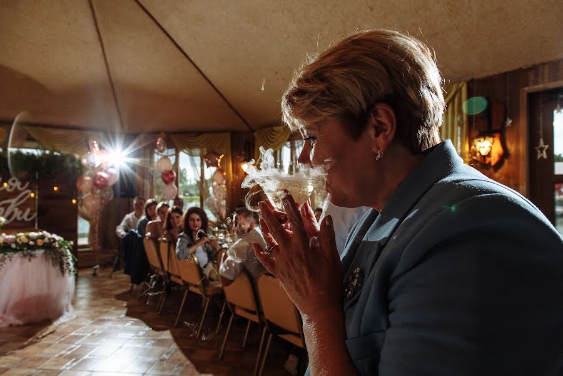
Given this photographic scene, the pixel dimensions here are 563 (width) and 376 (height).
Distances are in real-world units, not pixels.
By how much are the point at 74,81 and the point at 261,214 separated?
348 inches

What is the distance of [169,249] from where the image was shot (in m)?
3.70

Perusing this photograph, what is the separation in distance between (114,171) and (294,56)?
5.49 meters

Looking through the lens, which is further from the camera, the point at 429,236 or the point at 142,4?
the point at 142,4

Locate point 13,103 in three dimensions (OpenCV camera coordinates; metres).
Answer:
(-6.06, -1.92, 8.07)

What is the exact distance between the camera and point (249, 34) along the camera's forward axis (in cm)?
565

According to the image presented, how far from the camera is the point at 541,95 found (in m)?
4.54

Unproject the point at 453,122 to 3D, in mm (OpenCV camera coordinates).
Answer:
(2504, -950, 5188)

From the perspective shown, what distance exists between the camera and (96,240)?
885 centimetres

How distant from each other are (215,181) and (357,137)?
346 inches

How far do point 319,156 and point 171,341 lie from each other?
3607 mm

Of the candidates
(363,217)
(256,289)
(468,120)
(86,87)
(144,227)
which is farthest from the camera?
(86,87)

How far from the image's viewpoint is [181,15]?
586cm

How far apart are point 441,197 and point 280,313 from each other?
221 cm

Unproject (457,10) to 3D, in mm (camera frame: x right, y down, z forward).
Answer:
(1981, -1995, 4016)

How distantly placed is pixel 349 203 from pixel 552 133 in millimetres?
5055

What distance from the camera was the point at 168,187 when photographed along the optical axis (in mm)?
8992

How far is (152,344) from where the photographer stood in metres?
3.62

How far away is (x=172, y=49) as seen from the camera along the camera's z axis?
6.85 meters

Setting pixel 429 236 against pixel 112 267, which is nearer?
pixel 429 236

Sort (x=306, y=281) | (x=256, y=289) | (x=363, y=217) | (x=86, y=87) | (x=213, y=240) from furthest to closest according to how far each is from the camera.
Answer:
(x=86, y=87)
(x=213, y=240)
(x=256, y=289)
(x=363, y=217)
(x=306, y=281)

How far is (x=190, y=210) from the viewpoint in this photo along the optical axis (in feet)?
12.1

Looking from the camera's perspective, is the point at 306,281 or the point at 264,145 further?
the point at 264,145
